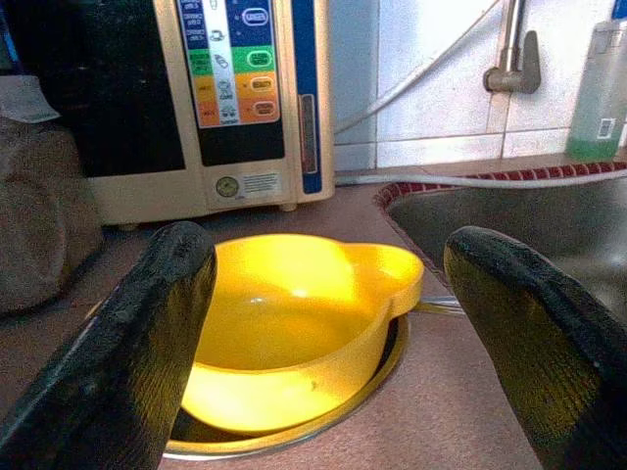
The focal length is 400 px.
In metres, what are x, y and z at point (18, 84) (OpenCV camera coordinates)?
(-0.184, -0.091, 0.244)

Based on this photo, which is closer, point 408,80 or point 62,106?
point 62,106

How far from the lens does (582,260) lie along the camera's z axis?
0.543 m

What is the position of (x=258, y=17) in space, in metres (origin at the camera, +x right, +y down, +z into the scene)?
(-0.045, -0.162, 0.299)

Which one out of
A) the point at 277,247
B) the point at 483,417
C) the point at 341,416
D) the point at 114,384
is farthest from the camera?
the point at 277,247

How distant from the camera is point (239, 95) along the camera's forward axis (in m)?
0.318

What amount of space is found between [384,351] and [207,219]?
0.244 metres

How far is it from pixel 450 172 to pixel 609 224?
8.95 inches

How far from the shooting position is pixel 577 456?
64 millimetres

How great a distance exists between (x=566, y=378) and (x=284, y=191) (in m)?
0.310

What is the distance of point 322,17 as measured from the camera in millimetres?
312

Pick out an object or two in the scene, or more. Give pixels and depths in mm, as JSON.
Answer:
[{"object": "bowl", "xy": [295, 334], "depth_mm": 208}, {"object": "shallow metal dish", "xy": [295, 437], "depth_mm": 147}]

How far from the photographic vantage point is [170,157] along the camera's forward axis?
325mm

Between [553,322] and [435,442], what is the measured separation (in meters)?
0.123

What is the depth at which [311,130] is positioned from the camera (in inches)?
13.58

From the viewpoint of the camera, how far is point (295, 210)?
402mm

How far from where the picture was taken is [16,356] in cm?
22.4

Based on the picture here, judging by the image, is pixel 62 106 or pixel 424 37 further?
pixel 424 37
